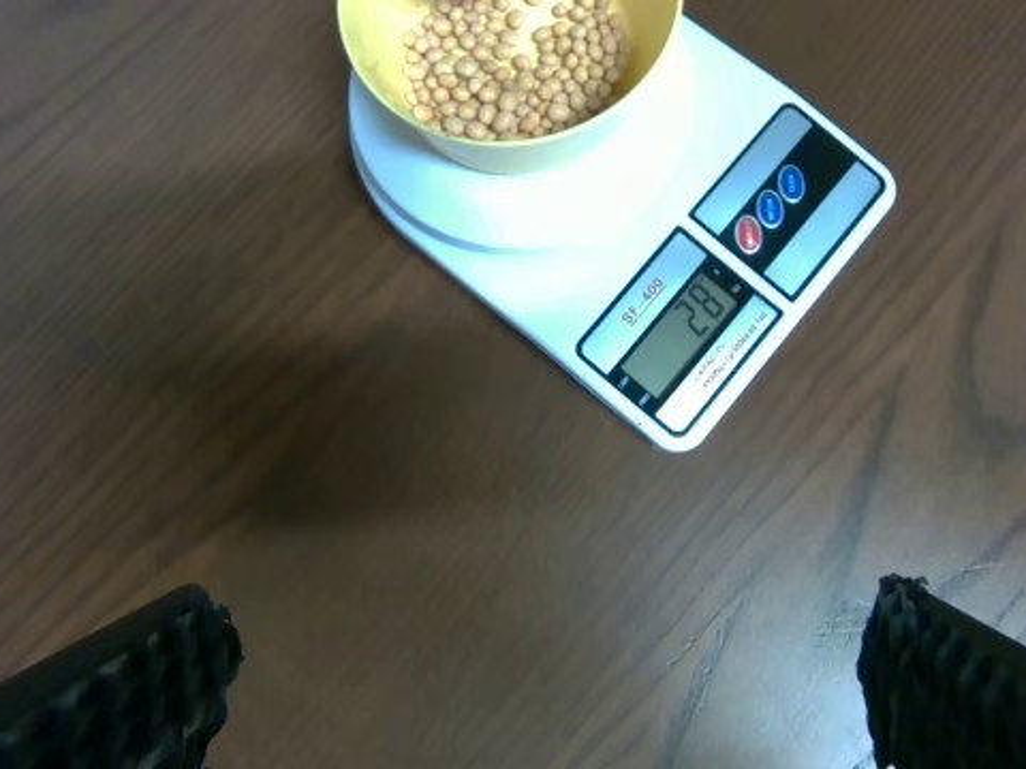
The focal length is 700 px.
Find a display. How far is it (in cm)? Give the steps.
Location: (691, 321)
Edges: (638, 384), (721, 287)
Apparent size = √((721 - 638)² + (384 - 287)²) = 128 px
Physical size ≈ 5.2 cm
Distance = focal length · physical size / apparent size = 700 · 5.2 / 128 = 28.4 cm
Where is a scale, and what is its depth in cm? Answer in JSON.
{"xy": [655, 255], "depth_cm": 27.9}
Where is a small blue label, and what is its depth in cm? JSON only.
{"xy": [791, 178], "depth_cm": 28.6}
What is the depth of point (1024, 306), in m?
0.289
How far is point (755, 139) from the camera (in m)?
0.287
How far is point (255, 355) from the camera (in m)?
0.302
